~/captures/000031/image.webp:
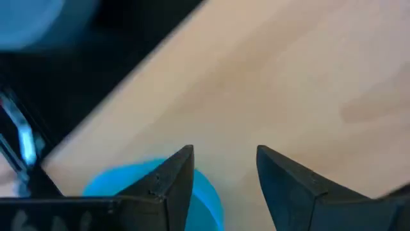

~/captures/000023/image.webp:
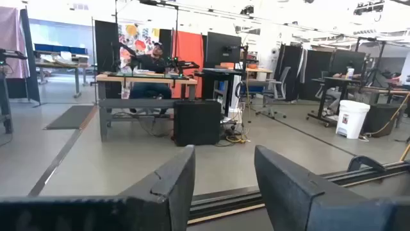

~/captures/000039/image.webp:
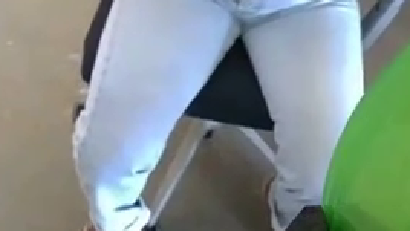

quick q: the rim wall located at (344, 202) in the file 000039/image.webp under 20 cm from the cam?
Yes.
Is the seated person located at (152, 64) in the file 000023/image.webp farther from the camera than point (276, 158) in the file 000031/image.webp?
Yes.
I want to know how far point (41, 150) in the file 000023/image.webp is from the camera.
About 234.5 cm.
